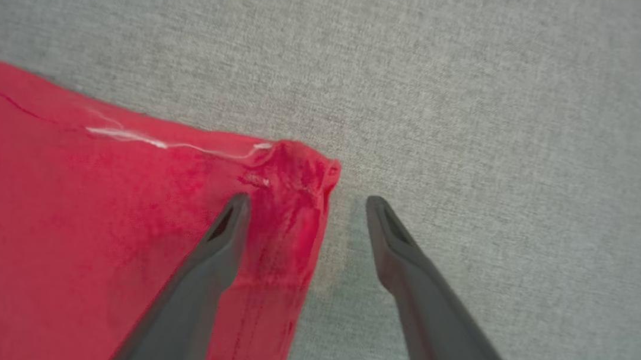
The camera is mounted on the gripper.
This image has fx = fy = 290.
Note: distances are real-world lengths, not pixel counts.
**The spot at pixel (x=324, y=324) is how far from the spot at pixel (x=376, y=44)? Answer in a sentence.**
Between the spot at pixel (x=376, y=44) and the spot at pixel (x=324, y=324), the distance is 4.6 in.

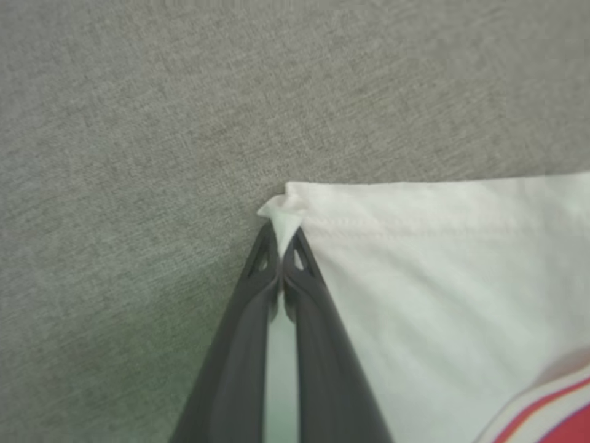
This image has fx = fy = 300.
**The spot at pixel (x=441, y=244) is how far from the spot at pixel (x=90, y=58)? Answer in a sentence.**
Between the spot at pixel (x=90, y=58) and the spot at pixel (x=441, y=244), the distance is 5.4 in.

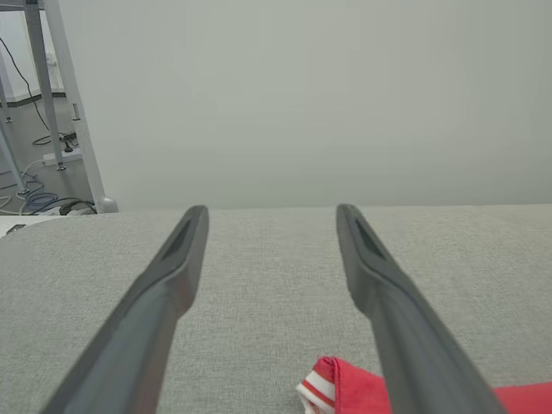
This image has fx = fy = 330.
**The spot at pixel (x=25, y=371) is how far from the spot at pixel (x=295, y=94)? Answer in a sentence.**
Between the spot at pixel (x=295, y=94) and the spot at pixel (x=25, y=371), the distance is 21.6 in.

